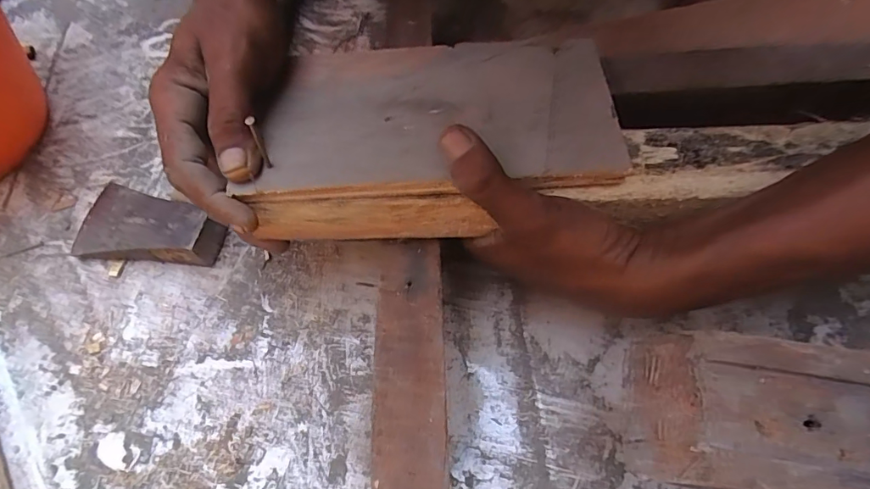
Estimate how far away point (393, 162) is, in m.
0.257
